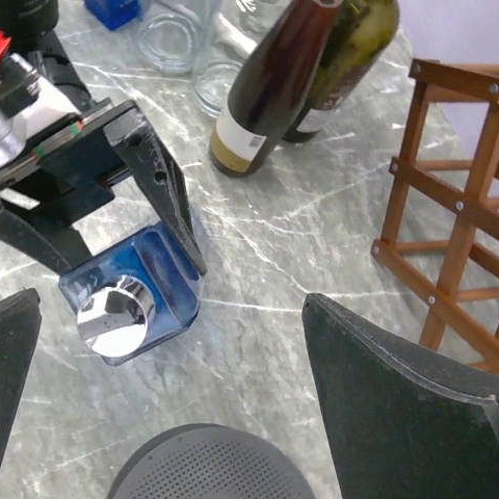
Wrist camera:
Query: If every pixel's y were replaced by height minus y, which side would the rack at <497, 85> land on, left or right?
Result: right
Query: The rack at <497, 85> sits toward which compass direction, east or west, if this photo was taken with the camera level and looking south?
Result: west
